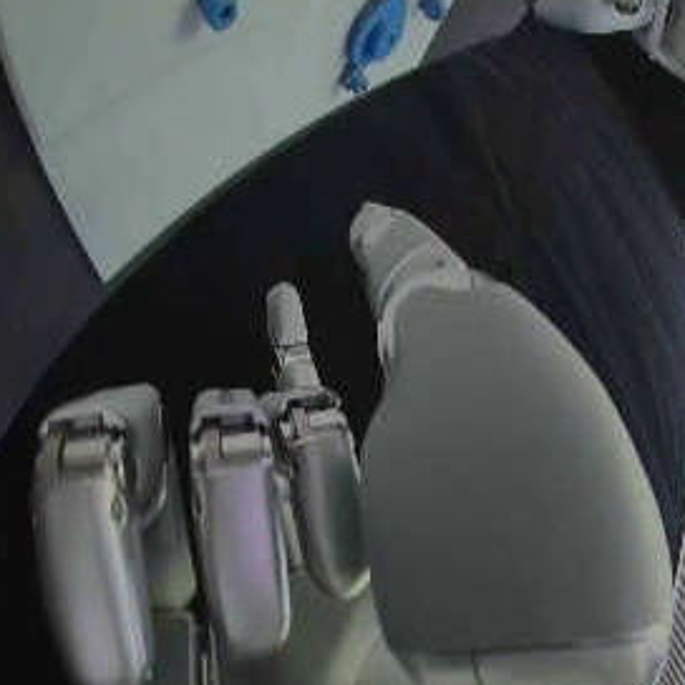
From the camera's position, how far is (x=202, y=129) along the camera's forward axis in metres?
0.19

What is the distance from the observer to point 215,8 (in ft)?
0.36

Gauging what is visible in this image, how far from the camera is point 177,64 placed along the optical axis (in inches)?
5.22

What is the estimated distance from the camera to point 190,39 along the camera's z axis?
0.416 ft

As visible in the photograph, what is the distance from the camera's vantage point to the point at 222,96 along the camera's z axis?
7.10 inches

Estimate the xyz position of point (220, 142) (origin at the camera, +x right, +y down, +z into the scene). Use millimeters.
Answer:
(-86, -110, 213)

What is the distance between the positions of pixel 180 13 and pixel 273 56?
0.288ft

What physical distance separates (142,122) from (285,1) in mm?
94

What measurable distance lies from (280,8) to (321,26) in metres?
0.05

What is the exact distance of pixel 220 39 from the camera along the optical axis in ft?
0.47

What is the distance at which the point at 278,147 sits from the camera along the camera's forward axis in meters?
0.29

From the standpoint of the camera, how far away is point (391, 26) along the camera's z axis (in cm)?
23.1

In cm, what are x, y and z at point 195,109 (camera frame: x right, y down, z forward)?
(-8.6, -10.5, 16.8)

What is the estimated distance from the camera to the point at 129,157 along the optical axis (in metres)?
0.15

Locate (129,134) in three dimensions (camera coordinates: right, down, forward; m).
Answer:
(-0.107, -0.082, 0.140)
